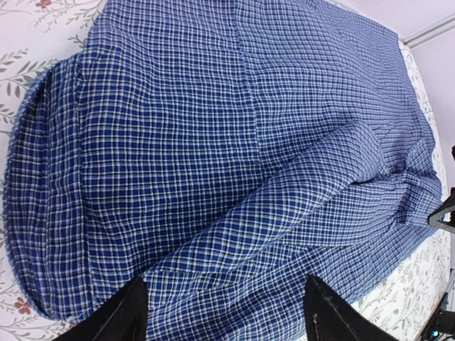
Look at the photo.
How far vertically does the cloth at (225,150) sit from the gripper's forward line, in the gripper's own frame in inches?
0.7 inches up

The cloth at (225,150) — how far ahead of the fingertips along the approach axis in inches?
4.5 inches

